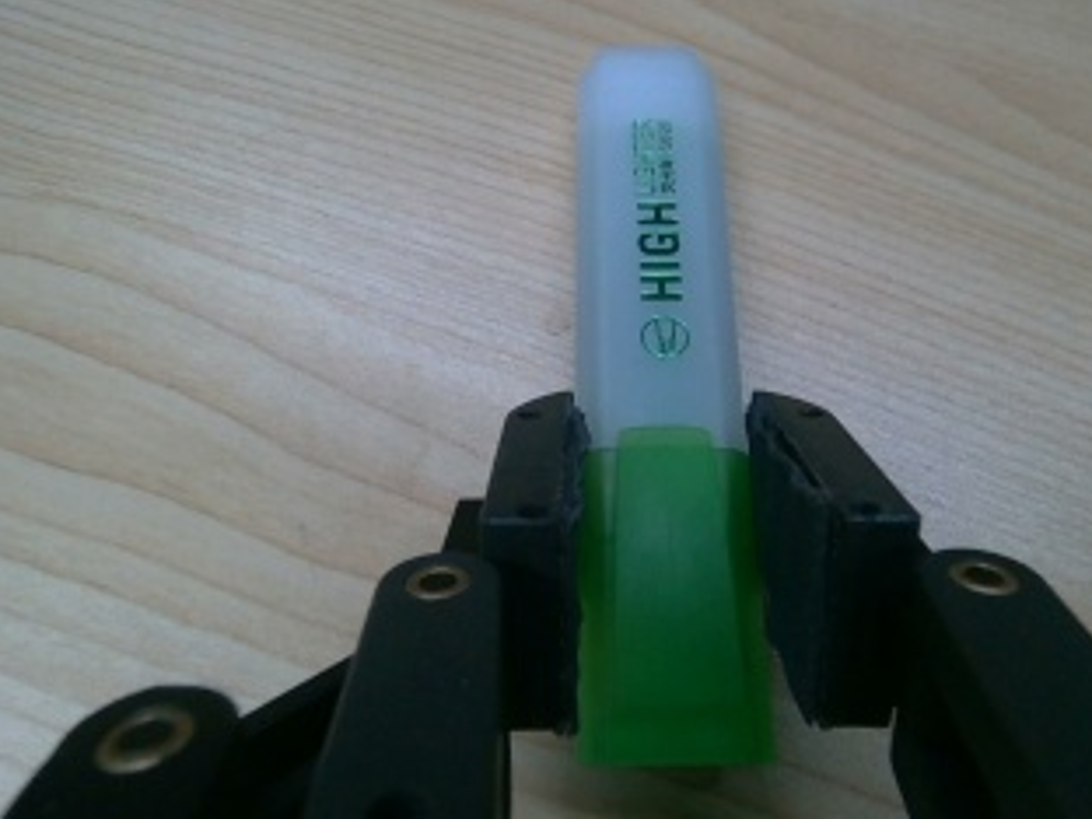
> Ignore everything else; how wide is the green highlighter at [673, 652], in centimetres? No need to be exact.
2 cm
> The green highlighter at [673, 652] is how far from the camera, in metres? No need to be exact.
0.08 m
